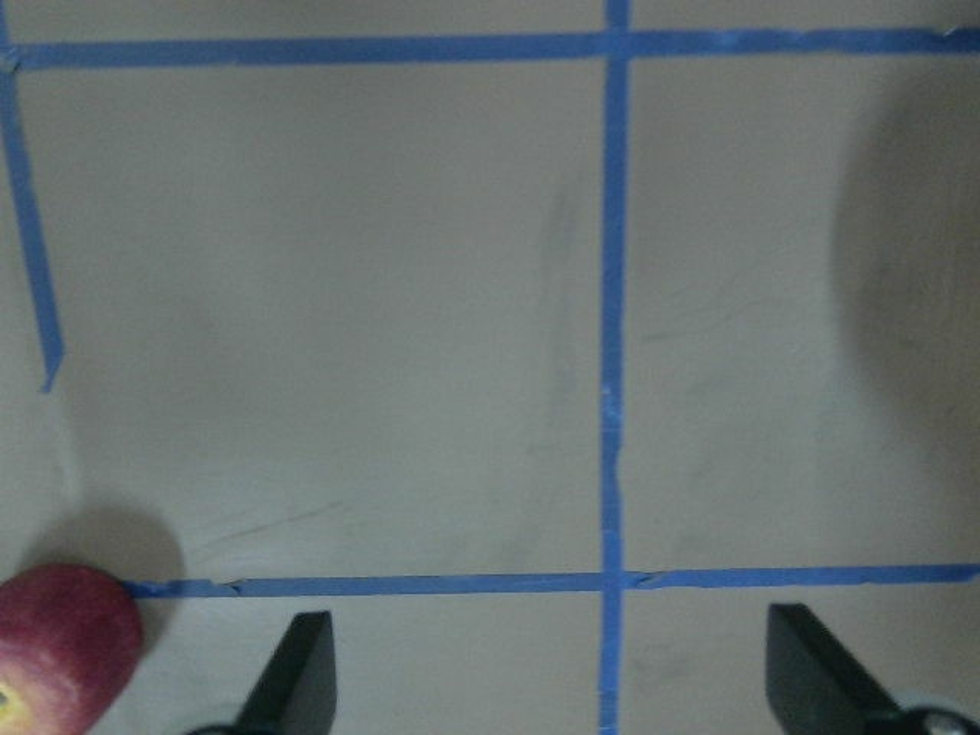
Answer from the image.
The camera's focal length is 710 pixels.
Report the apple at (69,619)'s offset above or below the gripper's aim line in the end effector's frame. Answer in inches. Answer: 2.6 inches down
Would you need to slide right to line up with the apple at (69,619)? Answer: no
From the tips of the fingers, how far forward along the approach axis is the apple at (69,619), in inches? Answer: 5.3 inches
